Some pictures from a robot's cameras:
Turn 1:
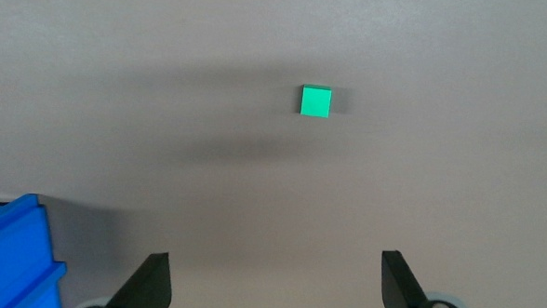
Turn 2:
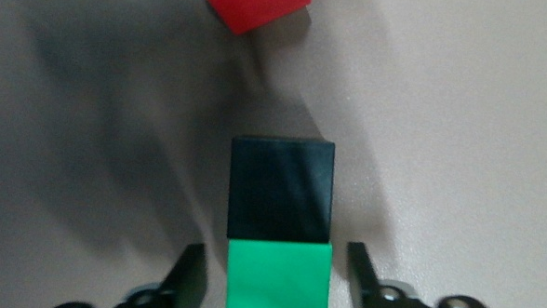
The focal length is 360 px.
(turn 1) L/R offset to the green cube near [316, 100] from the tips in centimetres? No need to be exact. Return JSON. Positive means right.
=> {"right_cm": 3}
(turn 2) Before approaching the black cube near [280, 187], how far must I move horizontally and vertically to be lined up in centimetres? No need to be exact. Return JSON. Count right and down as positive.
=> {"right_cm": 0, "down_cm": -5}
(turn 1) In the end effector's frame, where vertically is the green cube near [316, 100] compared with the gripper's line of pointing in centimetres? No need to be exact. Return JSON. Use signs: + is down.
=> {"down_cm": -6}
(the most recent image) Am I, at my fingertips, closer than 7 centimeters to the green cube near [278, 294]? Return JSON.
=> {"value": true}
